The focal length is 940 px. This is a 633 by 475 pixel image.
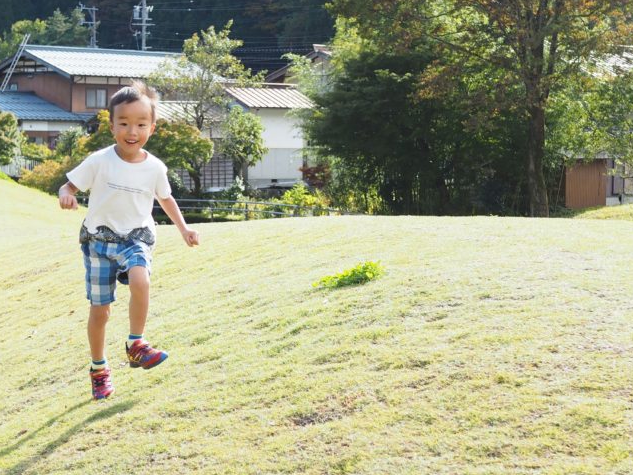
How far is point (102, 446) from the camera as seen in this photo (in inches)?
211

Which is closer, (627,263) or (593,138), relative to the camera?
(627,263)

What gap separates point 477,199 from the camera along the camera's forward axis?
99.5 feet

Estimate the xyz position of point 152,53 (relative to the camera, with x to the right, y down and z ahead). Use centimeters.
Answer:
(-1023, -1149, 5838)

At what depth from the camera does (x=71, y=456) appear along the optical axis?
5.31 m

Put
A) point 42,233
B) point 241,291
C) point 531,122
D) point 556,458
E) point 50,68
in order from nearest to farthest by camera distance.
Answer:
point 556,458, point 241,291, point 42,233, point 531,122, point 50,68

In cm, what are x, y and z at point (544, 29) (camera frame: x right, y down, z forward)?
(572, -524, 2431)

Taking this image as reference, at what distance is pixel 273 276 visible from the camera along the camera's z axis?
9.06m

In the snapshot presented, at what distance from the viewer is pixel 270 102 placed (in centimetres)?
4308

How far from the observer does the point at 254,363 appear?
6296 millimetres

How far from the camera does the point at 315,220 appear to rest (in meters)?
13.5

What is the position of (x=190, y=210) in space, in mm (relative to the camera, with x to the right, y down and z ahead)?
(-4773, -1025, 35526)

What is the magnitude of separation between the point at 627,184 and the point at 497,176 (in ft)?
29.1

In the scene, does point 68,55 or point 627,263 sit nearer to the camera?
point 627,263

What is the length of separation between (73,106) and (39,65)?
12.9 feet

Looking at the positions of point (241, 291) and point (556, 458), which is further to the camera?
point (241, 291)

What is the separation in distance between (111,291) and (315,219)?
8.06 meters

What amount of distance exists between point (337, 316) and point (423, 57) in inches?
903

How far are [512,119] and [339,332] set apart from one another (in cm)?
2287

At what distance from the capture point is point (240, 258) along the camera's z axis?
1064 cm

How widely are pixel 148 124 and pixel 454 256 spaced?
3402 mm

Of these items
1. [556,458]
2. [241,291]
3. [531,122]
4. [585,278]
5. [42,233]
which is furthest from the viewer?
[531,122]

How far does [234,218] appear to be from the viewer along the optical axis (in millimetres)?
33503
